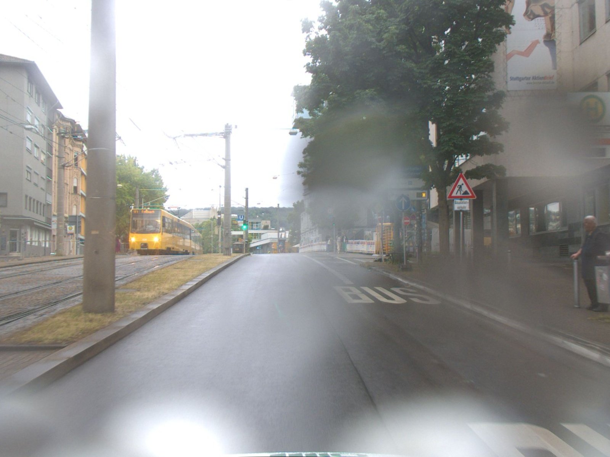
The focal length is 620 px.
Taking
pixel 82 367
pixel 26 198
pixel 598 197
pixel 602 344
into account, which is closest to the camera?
pixel 82 367

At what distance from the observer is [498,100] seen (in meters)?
20.5

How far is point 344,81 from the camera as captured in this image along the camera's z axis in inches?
757

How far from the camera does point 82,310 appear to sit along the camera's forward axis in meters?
9.55

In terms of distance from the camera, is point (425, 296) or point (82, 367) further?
point (425, 296)

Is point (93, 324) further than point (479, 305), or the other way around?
point (479, 305)

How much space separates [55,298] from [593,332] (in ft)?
32.7

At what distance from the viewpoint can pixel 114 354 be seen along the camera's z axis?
715 centimetres

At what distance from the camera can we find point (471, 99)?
19.0 meters

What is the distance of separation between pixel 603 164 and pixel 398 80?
7679mm

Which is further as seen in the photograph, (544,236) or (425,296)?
(544,236)

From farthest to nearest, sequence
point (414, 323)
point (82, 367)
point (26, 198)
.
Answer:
point (26, 198) > point (414, 323) > point (82, 367)

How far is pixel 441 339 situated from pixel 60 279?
12509 mm

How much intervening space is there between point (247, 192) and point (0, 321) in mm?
55858

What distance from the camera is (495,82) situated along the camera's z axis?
75.0 feet

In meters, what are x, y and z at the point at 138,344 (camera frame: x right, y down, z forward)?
(-2.10, 1.40, 7.74)

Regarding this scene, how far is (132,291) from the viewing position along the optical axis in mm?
12518

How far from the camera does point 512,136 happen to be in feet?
74.6

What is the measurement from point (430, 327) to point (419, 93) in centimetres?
1151

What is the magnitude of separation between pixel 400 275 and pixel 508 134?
23.0ft

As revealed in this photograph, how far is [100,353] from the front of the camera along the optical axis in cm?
708

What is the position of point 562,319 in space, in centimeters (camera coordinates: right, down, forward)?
(380, 128, 924)

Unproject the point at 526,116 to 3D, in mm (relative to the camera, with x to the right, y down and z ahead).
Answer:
(8090, -3926, 22767)
